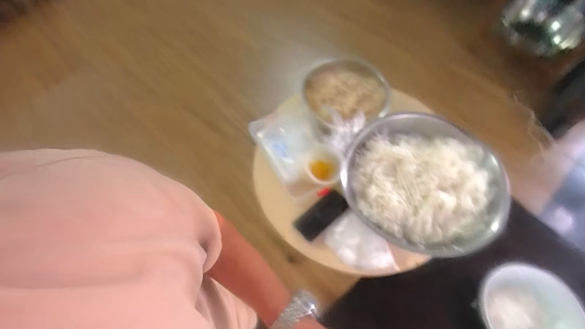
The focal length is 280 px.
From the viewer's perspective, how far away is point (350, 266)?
0.624m

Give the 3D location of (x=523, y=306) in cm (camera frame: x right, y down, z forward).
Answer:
(47.4, 29.2, 56.5)

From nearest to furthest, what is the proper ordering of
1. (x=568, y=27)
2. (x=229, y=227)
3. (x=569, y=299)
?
(x=229, y=227), (x=569, y=299), (x=568, y=27)

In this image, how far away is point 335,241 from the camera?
25.42 inches

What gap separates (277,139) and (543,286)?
63.7 centimetres

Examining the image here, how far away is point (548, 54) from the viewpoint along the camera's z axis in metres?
1.805

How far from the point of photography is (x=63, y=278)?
15.3cm

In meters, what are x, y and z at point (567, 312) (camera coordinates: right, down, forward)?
(0.523, 0.282, 0.525)

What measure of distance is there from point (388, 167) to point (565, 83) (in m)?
2.086

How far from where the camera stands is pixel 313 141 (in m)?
0.598

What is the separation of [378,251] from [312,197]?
0.194 metres

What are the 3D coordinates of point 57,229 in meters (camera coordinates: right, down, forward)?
(-0.133, 0.037, 0.155)

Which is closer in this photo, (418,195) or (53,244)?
(53,244)

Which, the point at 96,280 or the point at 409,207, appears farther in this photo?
the point at 409,207

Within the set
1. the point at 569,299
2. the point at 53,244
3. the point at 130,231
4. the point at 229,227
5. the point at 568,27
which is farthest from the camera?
the point at 568,27

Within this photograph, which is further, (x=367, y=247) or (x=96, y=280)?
(x=367, y=247)

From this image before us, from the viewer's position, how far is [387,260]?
0.598 m

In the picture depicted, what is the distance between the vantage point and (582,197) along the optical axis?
161.6 centimetres

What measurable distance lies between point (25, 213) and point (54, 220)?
0.042ft

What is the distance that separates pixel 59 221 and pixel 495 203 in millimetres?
742

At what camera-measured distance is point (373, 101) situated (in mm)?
664

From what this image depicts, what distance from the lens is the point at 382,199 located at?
63.4 cm

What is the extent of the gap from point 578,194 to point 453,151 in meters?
1.691
